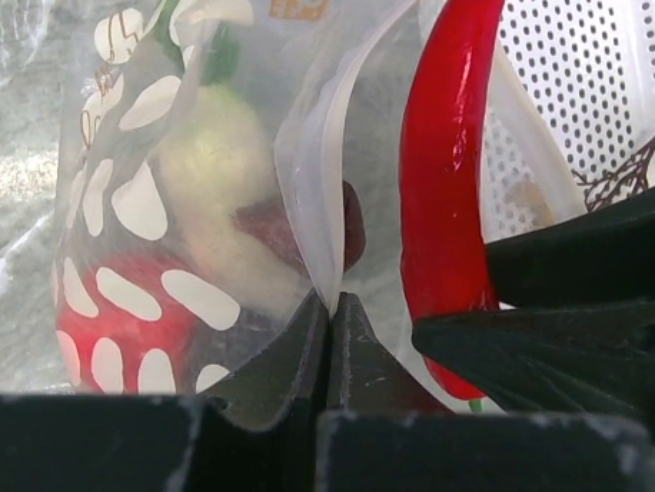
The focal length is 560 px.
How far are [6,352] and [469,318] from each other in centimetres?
27.9

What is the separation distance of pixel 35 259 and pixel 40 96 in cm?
9.3

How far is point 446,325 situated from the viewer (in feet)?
0.55

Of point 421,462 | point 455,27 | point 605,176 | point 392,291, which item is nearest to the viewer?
point 421,462

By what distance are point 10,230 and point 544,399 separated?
0.975ft

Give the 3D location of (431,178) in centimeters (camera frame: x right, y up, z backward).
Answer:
(3.1, 2.0, -16.4)

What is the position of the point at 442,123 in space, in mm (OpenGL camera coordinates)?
(33, 35, -159)

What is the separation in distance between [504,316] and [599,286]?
0.130 ft

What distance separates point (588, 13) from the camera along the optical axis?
426 mm

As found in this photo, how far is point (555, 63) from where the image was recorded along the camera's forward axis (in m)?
0.42

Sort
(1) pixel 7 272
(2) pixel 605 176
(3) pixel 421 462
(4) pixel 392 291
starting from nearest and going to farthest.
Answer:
(3) pixel 421 462 → (1) pixel 7 272 → (4) pixel 392 291 → (2) pixel 605 176

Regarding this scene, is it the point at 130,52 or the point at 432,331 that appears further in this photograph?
the point at 130,52

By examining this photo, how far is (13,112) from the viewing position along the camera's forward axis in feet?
1.05

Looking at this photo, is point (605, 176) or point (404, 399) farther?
point (605, 176)

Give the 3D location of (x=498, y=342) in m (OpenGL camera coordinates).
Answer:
(0.048, -0.027, -0.156)

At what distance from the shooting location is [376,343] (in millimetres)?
105

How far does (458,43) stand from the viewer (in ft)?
0.50

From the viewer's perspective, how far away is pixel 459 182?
6.40 inches

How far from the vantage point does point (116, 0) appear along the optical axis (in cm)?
33.1

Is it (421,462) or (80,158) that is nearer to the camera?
(421,462)

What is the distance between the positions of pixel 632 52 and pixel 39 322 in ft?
1.55

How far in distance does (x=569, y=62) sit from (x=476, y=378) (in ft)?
1.12

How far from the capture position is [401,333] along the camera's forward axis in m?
0.40
